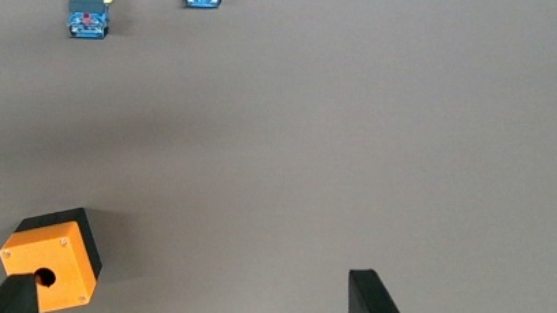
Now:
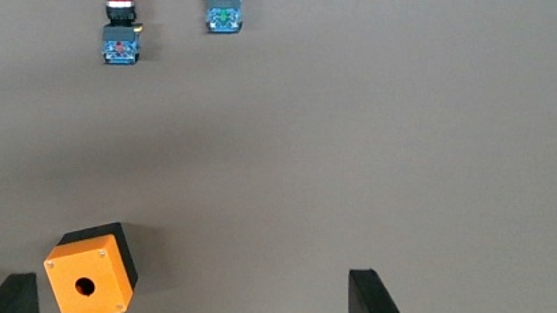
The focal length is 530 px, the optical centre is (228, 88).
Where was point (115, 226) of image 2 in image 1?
[78, 212]
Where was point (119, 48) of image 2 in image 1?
[86, 20]
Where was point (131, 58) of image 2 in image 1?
[100, 31]
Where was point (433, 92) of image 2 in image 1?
[418, 78]
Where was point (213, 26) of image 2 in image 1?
[191, 0]
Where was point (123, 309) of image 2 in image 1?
[86, 301]
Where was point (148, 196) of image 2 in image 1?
[114, 180]
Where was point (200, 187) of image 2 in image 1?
[170, 172]
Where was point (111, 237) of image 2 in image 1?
[74, 224]
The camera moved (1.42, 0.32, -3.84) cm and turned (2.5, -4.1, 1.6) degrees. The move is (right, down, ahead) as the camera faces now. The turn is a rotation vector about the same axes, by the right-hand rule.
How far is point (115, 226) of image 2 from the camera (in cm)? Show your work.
In image 1: (78, 212)
Lens distortion: small
With the camera's turn undone = (78, 212) rotated by (-2.5, 4.1, -1.6) degrees = (121, 238)
Disparity in y = 238 - 226 = 12 px
Pixels from centre = 238 - 88 = 150 px
Depth = (focal length * move down - pixels from centre * move ahead) / disparity = (530 * 0.32 - 150 * (-3.84)) / 12 = (169.6 - (-576)) / 12 = 745.6 / 12 = 62.1 cm
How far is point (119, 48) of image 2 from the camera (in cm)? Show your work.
In image 1: (86, 20)
Lens distortion: small
With the camera's turn undone = (86, 20) rotated by (-2.5, 4.1, -1.6) degrees = (125, 48)
Disparity in x = 125 - 119 = 6 px, too small to triangulate
Estimated depth ~ 54.2 cm
